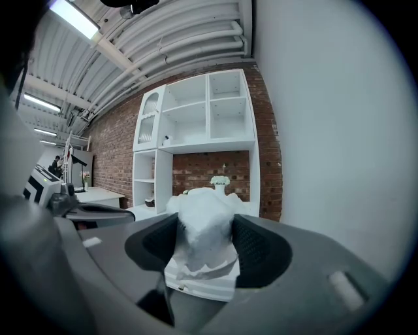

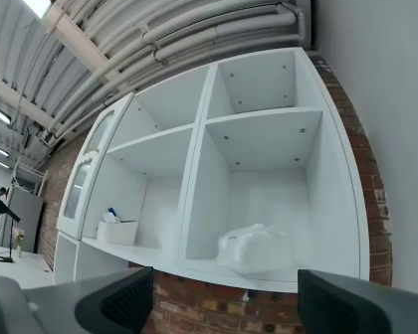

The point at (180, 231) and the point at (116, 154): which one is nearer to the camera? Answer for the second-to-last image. The point at (180, 231).
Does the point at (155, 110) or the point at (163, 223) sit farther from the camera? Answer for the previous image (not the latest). The point at (155, 110).
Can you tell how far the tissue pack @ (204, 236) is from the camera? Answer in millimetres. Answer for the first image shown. 75 mm.
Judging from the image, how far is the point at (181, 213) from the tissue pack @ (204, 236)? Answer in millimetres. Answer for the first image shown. 32 mm.
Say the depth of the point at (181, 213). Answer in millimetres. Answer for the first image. 92 mm.
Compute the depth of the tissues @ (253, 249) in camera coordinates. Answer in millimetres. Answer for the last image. 161 mm.
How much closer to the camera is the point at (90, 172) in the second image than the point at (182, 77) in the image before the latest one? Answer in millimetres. 607 mm.
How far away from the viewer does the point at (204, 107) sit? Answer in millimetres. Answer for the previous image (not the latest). 701 mm.
